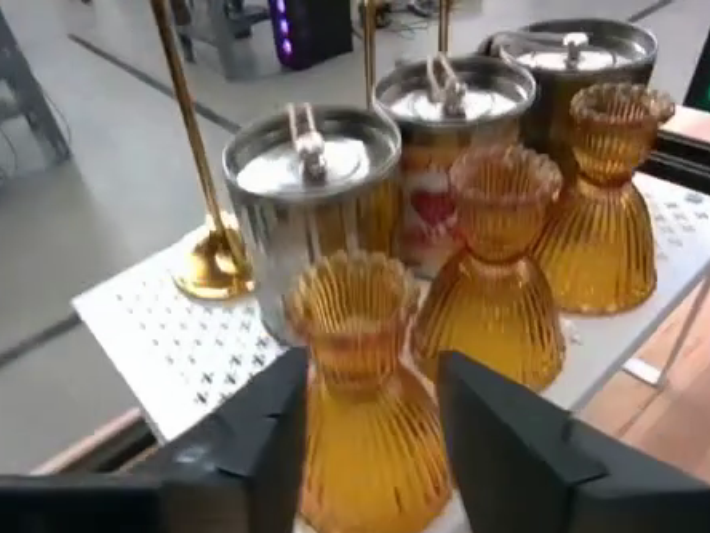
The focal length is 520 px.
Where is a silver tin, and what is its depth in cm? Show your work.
Position in the image: (312, 159)
Opposite edges: (244, 238), (399, 199)
Span in pixels = sqrt((399 - 244)**2 + (238 - 199)**2) = 160 px
Real span ~ 6.7 cm
Distance from the camera = focal length * real span / span in pixels = 520 * 6.7 / 160 = 21.8 cm
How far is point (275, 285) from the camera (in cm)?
23.0
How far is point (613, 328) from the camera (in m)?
0.244
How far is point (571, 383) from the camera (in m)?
0.226
